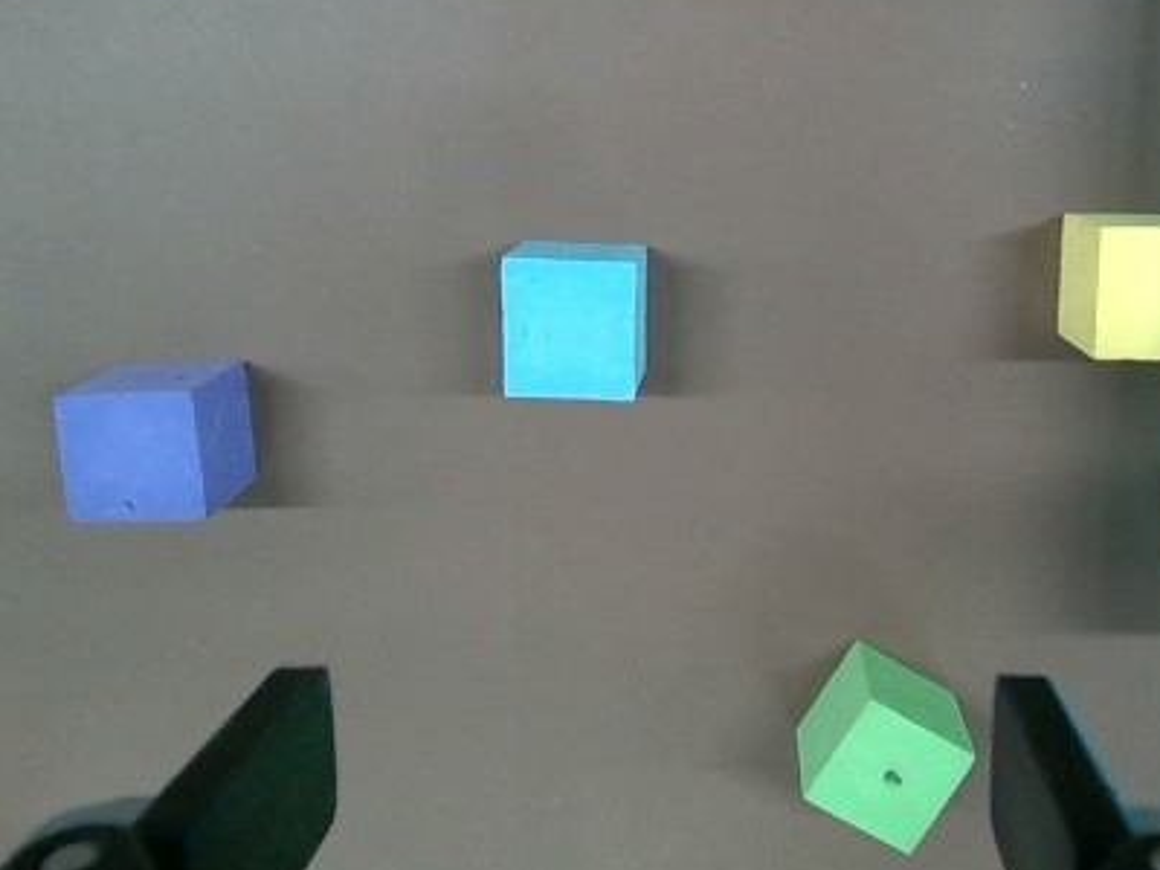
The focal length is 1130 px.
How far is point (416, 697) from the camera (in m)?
0.583
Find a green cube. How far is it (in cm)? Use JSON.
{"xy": [885, 738], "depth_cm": 52.7}
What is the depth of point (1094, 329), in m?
0.497
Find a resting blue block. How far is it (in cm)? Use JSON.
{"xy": [155, 445], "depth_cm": 49.7}
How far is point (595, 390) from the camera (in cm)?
49.6
